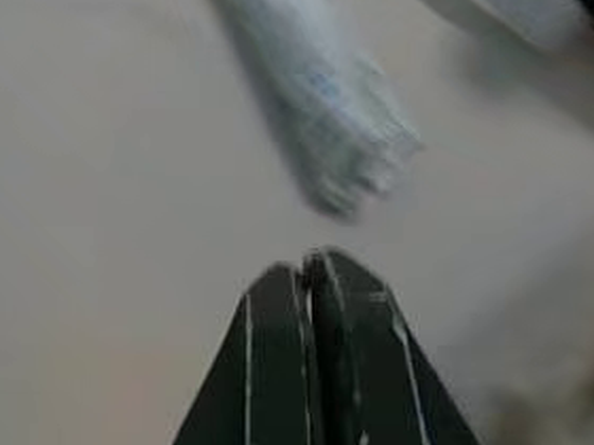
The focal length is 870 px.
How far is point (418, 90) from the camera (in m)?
0.274
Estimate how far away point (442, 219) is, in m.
0.252
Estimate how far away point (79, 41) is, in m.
0.282
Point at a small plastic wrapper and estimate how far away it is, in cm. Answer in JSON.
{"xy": [348, 132], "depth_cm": 24.7}
